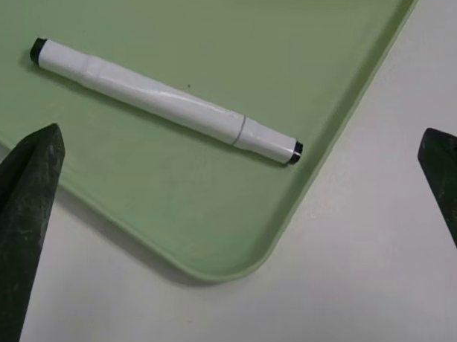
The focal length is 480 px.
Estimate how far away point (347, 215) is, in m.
0.277
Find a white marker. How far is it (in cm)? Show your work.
Pixel: (85, 68)
Opposite edges: (32, 48), (300, 155)
Span in the image = sqrt((300 - 32)^2 + (155 - 48)^2) = 289 px
Actual span ≈ 15.3 cm
Distance from the camera = focal length * actual span / span in the image = 480 * 15.3 / 289 = 25.4 cm
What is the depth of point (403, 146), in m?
0.297
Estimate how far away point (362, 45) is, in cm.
30.7
